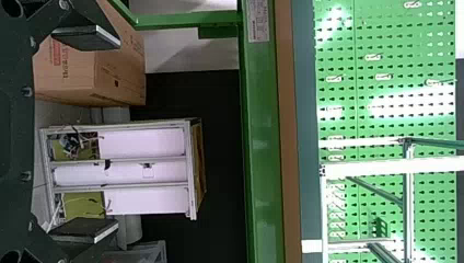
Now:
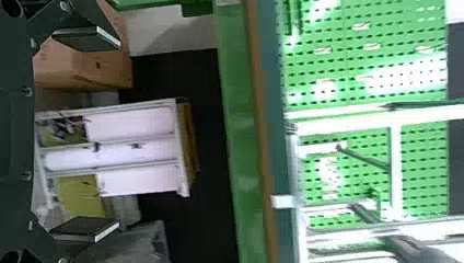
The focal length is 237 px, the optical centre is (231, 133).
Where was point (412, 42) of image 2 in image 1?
[421, 75]
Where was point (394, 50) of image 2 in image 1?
[404, 82]
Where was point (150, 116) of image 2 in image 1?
[163, 137]
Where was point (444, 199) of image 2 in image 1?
[454, 235]
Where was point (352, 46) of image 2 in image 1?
[364, 76]
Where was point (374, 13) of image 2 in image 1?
[386, 45]
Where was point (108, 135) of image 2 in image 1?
[120, 153]
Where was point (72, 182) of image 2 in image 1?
[80, 198]
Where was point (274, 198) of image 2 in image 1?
[303, 243]
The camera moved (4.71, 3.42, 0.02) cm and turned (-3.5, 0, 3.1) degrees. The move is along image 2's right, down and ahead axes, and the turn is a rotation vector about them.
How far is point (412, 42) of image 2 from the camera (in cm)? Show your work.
In image 1: (421, 75)
Lens distortion: small
Corrected for the turn = (421, 75) rotated by (3.5, 0, -3.1) degrees = (421, 49)
Shift in x = 421 - 412 = 9 px, too small to triangulate
Depth ≈ 116.3 cm
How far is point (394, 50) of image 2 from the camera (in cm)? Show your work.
In image 1: (404, 82)
Lens distortion: small
Corrected for the turn = (404, 82) rotated by (3.5, 0, -3.1) degrees = (403, 57)
Shift in x = 403 - 394 = 9 px, too small to triangulate
Depth ≈ 116.8 cm
